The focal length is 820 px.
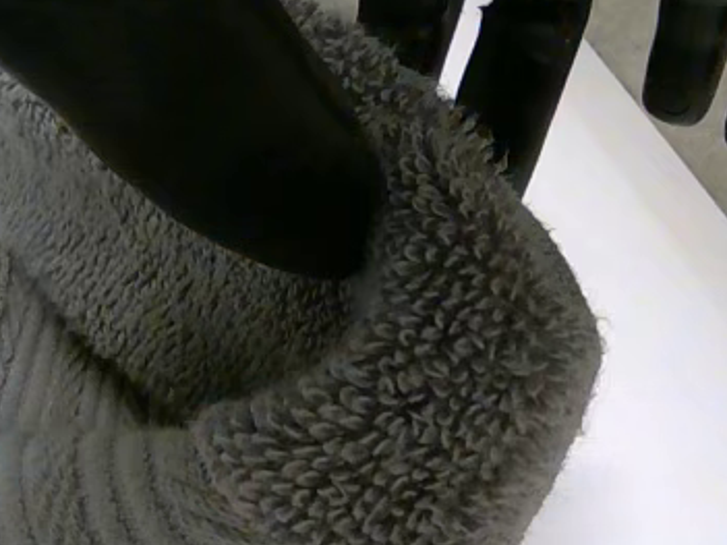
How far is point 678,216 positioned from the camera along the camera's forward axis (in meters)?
0.62

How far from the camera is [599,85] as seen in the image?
2.395ft

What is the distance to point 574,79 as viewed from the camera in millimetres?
705

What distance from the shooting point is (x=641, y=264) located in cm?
52.5

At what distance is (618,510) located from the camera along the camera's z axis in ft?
1.21

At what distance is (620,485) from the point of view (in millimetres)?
378

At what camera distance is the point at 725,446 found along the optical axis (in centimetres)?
43.8

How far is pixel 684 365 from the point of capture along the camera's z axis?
46.9cm

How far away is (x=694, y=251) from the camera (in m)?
0.59
